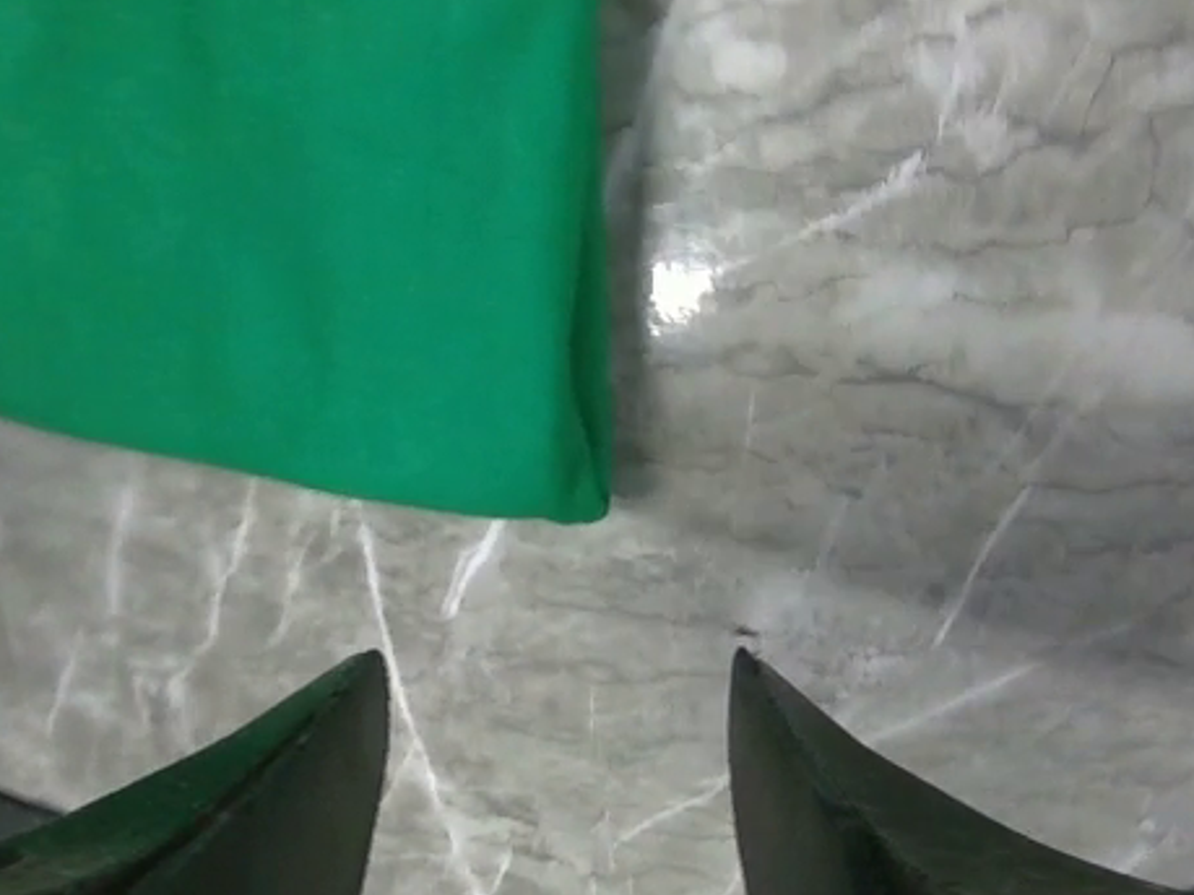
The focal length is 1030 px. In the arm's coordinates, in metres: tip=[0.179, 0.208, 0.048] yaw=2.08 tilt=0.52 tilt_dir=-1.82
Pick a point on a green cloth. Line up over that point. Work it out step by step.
Green cloth: pixel (243, 204)
Going straight down, the gripper lands at: (650, 554)
Error right in the picture ≈ -0.067 m
Error up in the picture ≈ 0.058 m
Picture right, in the arm's axes = (cos(yaw), sin(yaw)) = (cos(2.08), sin(2.08)) = (-0.487, 0.873)
Picture up, in the arm's axes = (-sin(yaw), cos(yaw)) = (-0.873, -0.487)
Move = error right × picture right + error up × picture up = -0.067 × (-0.487, 0.873) + 0.058 × (-0.873, -0.487) = (-0.018, -0.087) m
Target = tip + move = (0.179, 0.208) + (-0.018, -0.087) = (0.161, 0.121) m
Length of the move = √((-0.018)² + (-0.087)²) = 0.089 m
Already lined up (within 0.02 m)? 0.089 ≥ 0.02, so no
